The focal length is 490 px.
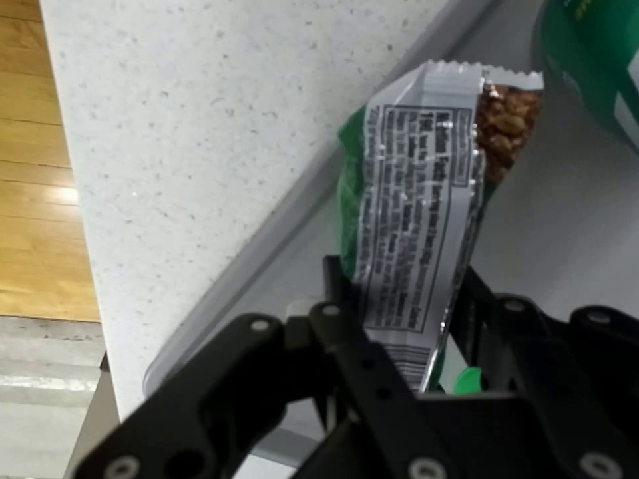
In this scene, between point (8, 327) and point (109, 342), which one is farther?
point (8, 327)

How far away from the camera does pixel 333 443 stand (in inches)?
3.28

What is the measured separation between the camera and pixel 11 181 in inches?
48.19

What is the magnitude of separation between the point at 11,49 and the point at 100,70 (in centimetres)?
105.6

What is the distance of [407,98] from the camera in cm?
12.6

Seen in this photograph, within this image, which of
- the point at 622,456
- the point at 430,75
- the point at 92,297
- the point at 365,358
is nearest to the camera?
the point at 622,456

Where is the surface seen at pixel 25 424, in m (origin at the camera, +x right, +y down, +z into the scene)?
(-1.183, 0.746, 1.933)

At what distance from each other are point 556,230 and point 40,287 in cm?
156.0

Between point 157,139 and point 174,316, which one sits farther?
point 174,316

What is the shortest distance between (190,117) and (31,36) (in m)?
1.035

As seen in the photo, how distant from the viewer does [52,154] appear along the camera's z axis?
1177mm

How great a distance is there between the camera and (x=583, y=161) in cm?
21.9

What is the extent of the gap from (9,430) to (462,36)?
236.5 centimetres

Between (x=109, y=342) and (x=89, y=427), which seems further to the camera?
(x=89, y=427)

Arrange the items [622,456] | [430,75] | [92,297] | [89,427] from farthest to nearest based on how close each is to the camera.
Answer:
[92,297] → [89,427] → [430,75] → [622,456]

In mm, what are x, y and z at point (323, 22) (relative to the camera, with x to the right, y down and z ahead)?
(2, -81, 179)

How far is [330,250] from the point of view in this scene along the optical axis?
0.814 feet

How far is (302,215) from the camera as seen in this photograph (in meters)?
0.216

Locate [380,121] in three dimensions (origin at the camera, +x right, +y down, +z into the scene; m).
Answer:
(0.016, -0.031, 0.128)

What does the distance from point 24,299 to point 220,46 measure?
1596 millimetres

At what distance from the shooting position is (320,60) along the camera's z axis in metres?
0.188

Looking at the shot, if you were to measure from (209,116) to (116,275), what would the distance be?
111 mm

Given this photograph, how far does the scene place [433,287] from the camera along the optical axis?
144mm
